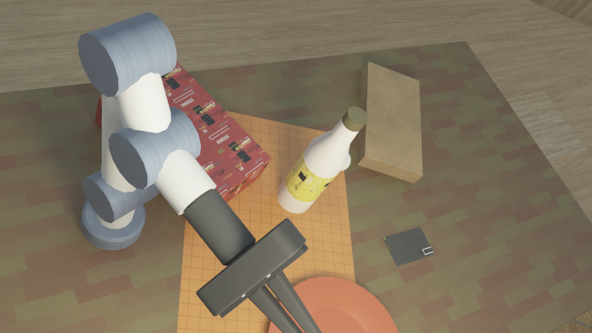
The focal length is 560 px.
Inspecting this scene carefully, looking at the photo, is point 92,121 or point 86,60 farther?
point 92,121

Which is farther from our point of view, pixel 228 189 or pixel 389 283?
pixel 389 283

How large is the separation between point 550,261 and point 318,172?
0.552 m

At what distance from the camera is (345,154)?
796 mm

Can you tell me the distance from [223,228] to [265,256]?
0.167 ft

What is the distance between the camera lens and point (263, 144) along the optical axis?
37.77 inches

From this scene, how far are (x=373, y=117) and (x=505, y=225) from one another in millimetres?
330

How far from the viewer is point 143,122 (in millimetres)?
544

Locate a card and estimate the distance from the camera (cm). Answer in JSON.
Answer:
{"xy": [408, 246], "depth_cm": 96.3}

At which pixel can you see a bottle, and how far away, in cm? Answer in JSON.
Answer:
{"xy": [320, 163], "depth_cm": 79.9}

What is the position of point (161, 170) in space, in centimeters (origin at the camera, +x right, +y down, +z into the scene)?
(-13.2, 0.4, 55.3)

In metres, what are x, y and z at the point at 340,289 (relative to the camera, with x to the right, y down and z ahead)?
(0.068, 0.187, 0.853)

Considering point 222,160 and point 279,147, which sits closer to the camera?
point 222,160

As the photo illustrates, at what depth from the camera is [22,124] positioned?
81.3 centimetres

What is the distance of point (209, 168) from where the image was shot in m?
0.817

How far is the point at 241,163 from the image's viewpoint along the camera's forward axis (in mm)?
842

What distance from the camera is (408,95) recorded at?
112.3 centimetres

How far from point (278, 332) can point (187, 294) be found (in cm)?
13.6

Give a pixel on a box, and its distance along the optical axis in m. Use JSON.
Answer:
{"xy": [390, 123], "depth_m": 1.060}

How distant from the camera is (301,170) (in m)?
0.834
